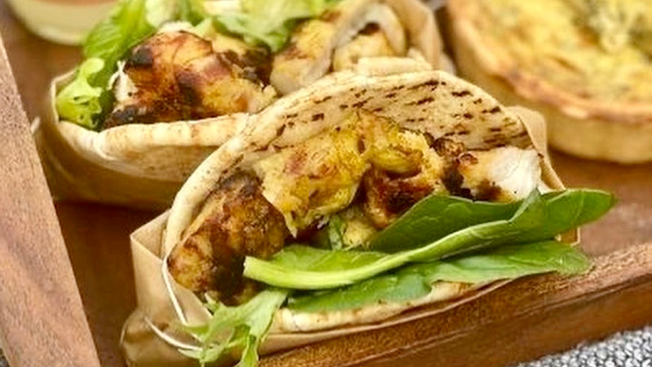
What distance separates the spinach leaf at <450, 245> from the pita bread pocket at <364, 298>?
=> 0.036 m
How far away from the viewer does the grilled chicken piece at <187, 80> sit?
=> 0.860 m
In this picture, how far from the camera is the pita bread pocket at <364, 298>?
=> 0.802 m
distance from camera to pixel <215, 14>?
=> 0.913 m
